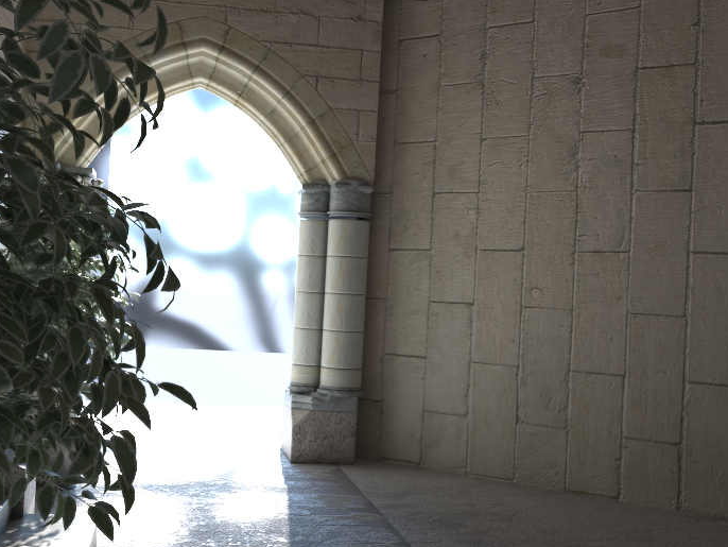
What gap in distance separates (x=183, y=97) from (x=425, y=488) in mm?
3924

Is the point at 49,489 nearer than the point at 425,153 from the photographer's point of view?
Yes

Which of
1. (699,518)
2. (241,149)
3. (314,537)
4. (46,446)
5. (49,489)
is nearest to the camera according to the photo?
(49,489)

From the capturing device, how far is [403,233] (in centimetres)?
601

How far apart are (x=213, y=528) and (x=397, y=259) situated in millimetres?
2498

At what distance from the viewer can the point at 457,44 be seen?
587cm

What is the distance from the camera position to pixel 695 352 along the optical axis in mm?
4982

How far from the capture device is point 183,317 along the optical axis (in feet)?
24.5

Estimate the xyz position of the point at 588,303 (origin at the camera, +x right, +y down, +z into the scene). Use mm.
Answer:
(1258, 168, 5316)

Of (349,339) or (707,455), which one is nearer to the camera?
(707,455)

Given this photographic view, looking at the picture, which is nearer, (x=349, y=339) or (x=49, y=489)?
(x=49, y=489)

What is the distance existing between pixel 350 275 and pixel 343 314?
0.81 ft

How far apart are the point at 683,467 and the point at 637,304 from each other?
2.94ft

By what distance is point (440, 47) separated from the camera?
19.5ft

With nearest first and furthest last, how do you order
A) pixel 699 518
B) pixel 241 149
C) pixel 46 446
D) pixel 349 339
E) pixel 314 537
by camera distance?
1. pixel 46 446
2. pixel 314 537
3. pixel 699 518
4. pixel 349 339
5. pixel 241 149

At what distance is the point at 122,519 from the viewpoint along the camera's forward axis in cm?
404

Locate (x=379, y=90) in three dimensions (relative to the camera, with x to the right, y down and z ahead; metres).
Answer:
(0.10, -1.19, 6.17)

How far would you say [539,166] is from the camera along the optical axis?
5524 millimetres

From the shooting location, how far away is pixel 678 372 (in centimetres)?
502

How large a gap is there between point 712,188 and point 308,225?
7.85 ft

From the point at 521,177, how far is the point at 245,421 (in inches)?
129

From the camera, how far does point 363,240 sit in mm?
5867

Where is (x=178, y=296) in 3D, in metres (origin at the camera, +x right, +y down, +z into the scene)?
(-1.48, 0.19, 7.48)
